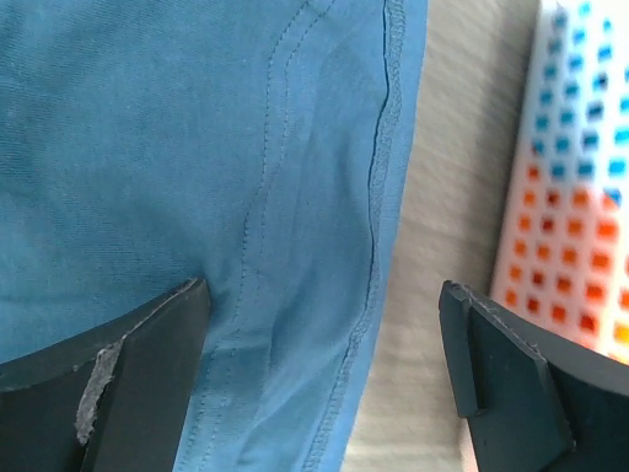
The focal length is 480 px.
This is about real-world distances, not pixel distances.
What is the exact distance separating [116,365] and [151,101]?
0.260 feet

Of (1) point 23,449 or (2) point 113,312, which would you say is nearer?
(1) point 23,449

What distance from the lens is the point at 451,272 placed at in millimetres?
209

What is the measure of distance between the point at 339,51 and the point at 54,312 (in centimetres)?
12.2

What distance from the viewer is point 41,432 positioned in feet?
0.228

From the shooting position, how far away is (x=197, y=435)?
158mm

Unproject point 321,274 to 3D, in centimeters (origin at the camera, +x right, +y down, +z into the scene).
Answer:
(0.3, 1.4, 17.4)

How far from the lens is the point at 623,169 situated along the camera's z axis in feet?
0.493

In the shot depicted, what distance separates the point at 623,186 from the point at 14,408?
167 mm

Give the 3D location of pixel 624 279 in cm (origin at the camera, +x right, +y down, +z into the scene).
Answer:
(9.6, 1.4, 14.5)

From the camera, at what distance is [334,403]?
18.6cm

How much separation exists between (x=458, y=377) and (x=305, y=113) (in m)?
0.097

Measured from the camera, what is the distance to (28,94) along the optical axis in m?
0.127

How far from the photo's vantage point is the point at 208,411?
15.8 cm

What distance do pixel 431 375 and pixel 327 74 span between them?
0.134 m

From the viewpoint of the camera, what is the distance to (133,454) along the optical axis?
10.0cm

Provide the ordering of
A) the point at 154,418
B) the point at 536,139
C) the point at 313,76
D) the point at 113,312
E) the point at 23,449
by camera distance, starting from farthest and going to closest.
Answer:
the point at 536,139 → the point at 313,76 → the point at 113,312 → the point at 154,418 → the point at 23,449

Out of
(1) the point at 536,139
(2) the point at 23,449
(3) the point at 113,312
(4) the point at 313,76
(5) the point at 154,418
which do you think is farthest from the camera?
(1) the point at 536,139

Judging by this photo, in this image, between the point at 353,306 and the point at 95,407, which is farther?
the point at 353,306

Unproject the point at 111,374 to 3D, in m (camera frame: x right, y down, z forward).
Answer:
(-0.038, 0.026, 0.091)

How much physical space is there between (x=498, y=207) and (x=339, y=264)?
0.089 m

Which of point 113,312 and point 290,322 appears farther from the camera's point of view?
point 290,322

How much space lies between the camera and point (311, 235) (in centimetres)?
17.0
